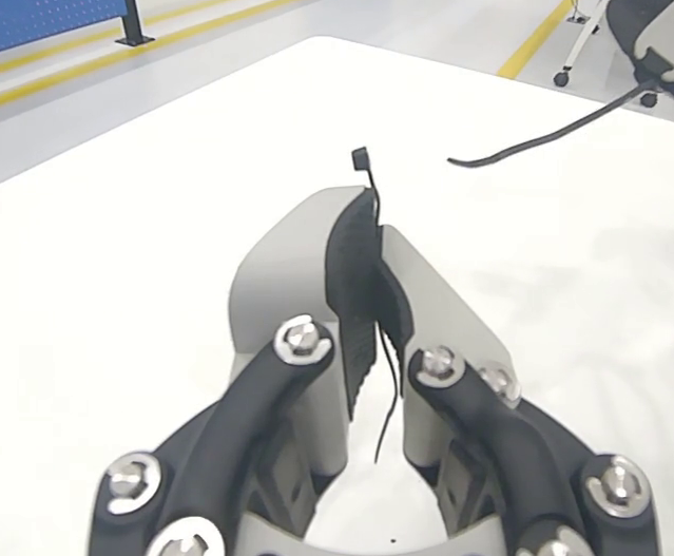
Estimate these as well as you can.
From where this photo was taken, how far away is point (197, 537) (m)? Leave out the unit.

0.067

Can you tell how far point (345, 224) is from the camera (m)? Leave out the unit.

0.112

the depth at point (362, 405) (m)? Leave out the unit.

0.310

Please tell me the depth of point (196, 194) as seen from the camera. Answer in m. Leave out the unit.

0.457

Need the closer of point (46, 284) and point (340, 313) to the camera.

point (340, 313)

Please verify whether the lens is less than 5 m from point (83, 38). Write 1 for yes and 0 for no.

1

